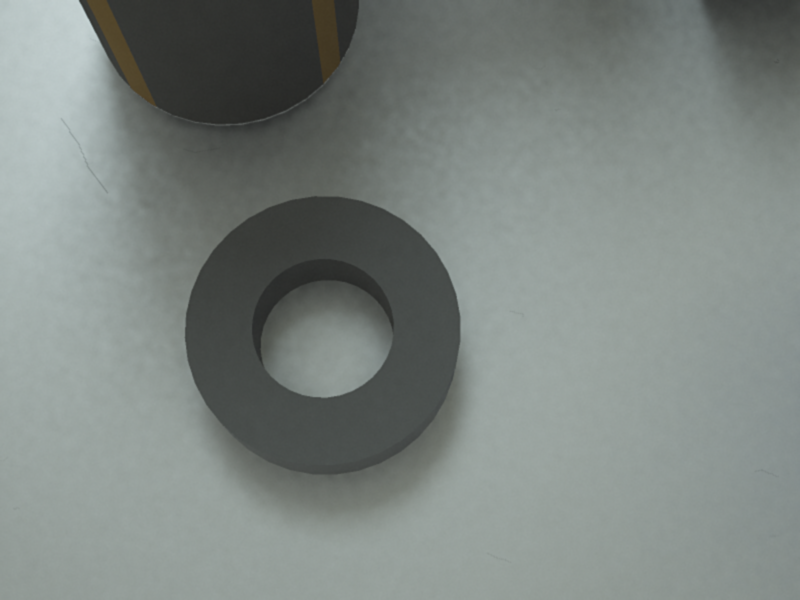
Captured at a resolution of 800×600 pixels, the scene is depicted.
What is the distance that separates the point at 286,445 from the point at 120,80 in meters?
0.107

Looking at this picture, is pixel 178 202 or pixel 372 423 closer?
pixel 372 423

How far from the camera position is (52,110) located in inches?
12.66

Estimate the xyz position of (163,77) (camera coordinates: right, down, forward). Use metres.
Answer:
(-0.054, -0.051, 0.292)

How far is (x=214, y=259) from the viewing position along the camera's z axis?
29.2 centimetres

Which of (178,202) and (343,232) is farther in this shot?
(178,202)

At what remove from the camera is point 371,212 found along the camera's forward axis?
0.295 meters

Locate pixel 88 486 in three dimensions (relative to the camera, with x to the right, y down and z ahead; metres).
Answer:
(-0.073, 0.043, 0.299)

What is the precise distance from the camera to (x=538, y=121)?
32.1 centimetres

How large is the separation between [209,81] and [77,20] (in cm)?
5.8

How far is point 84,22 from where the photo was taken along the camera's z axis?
12.89 inches

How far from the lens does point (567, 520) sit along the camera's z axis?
0.297m

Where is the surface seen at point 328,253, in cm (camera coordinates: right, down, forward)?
(-1.6, -1.1, 29.3)

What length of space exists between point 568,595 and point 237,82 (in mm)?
139

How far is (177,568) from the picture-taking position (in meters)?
0.294

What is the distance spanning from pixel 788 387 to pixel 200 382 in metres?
0.138

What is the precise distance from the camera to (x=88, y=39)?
0.326 meters

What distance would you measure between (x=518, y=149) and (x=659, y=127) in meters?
0.036

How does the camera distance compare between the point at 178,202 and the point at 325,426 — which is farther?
the point at 178,202

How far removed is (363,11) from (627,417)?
0.401 ft

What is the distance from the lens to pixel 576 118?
321 mm
